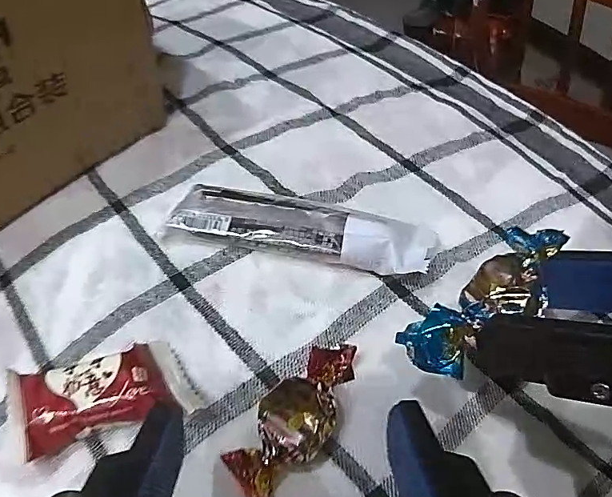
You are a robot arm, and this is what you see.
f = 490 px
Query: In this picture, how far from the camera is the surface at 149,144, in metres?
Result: 0.235
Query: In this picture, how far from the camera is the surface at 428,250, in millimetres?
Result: 195
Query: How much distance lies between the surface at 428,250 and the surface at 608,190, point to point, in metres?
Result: 0.118
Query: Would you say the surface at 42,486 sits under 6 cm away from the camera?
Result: no
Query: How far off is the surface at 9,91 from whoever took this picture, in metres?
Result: 0.163
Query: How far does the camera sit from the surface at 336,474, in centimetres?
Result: 14.0
